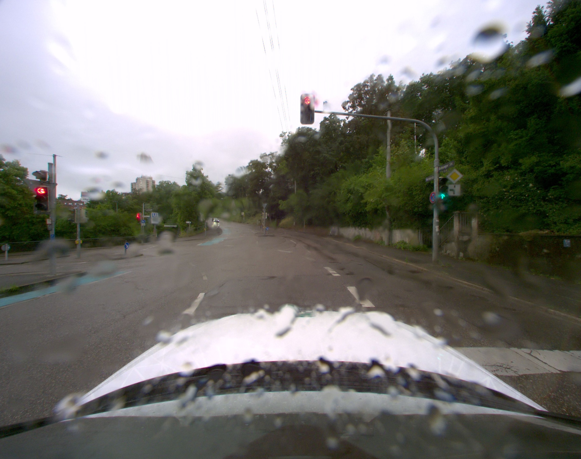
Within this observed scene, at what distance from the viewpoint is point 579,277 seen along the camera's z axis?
5.44 meters

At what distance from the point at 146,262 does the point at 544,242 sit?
604 inches

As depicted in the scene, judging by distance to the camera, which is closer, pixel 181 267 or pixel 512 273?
pixel 512 273

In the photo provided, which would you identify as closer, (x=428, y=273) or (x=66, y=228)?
(x=428, y=273)

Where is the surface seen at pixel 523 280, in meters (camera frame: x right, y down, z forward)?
(6.01, 1.35, 5.71)

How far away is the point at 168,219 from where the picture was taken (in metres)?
71.6

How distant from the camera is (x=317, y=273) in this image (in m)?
7.17

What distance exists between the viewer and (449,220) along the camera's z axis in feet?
32.9

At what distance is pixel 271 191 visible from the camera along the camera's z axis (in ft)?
173

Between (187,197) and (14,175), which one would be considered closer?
(14,175)

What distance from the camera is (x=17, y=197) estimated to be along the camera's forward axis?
20.5 metres

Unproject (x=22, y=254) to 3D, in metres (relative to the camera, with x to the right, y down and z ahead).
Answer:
(-23.83, 2.23, 19.00)

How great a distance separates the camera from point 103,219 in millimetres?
23402

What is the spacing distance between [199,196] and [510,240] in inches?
1492

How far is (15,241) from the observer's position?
928 inches

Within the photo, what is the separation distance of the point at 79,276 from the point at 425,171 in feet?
50.8

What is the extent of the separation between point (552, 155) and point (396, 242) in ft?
27.8

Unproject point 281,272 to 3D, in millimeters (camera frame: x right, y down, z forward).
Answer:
(-433, 1492, 7415)

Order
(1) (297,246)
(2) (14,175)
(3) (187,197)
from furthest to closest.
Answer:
(3) (187,197) → (2) (14,175) → (1) (297,246)

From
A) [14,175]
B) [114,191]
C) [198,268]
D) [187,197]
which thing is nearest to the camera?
[198,268]

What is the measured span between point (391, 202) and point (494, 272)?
7.81 metres

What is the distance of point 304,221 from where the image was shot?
111 ft

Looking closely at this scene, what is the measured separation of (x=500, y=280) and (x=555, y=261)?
5.59 ft
